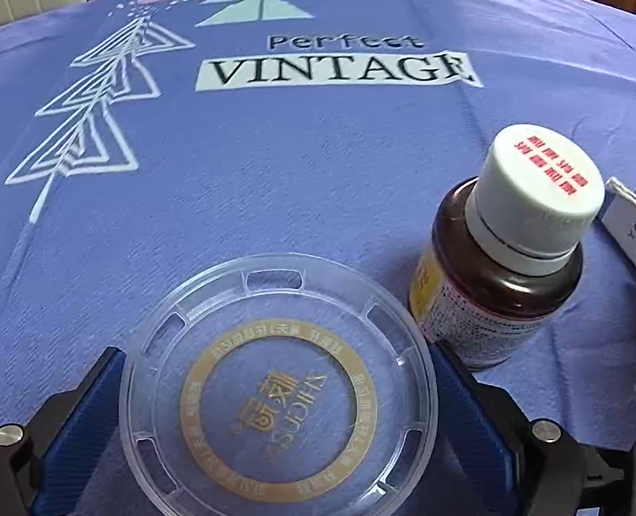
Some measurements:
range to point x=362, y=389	11.2 cm
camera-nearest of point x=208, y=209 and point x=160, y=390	point x=160, y=390
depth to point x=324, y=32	25.2 cm
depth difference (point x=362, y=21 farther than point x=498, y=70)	3.5 cm
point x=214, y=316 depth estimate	12.3 cm
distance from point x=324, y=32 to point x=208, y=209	16.7 cm
